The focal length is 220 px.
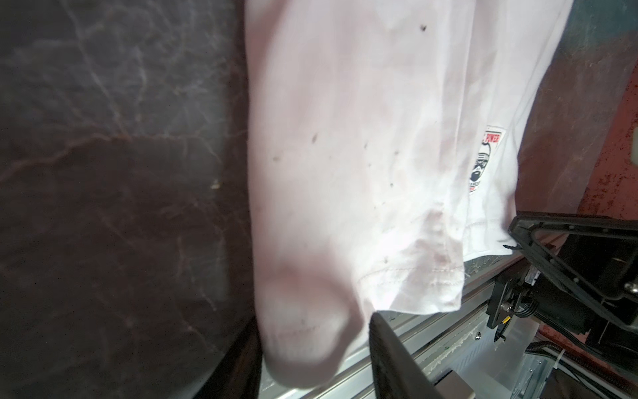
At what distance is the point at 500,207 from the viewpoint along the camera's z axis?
0.577ft

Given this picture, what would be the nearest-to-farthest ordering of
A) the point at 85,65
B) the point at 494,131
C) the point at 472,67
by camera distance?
the point at 85,65 < the point at 472,67 < the point at 494,131

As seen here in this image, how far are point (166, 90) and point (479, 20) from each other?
5.11 inches

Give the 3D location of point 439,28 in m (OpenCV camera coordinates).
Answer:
(0.048, -0.062, 0.088)

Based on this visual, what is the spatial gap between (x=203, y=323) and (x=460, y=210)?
0.132m

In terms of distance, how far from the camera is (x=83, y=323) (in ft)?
0.207

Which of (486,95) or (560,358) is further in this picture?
(560,358)

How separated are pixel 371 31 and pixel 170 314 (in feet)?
0.363

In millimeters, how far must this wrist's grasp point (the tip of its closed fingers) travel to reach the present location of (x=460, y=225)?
95

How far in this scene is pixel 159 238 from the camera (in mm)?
68

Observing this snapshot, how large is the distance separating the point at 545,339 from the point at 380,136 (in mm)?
801

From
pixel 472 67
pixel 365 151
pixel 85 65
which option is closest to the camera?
pixel 85 65

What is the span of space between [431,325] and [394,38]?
20.9 cm

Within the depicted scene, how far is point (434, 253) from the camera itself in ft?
0.403

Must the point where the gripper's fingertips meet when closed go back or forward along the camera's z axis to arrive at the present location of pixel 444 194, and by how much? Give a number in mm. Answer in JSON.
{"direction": "forward", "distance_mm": 23}

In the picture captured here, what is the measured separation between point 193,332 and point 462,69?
150 millimetres

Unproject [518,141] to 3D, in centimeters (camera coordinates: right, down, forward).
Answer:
(15.6, -4.1, 17.3)

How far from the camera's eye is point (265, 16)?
64mm

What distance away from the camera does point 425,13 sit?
0.271 feet

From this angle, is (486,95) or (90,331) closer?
(90,331)

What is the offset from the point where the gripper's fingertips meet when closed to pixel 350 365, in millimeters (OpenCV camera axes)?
(22, 49, 49)

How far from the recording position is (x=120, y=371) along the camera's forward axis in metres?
0.072

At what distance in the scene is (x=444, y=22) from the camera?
88 millimetres

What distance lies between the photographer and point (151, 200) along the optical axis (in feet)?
0.211

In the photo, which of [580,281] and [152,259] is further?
[580,281]

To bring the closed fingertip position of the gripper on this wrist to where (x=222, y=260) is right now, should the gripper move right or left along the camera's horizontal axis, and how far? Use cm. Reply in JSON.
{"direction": "left", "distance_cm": 3.3}

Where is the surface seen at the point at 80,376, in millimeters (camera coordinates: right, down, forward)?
(-70, 49, 66)
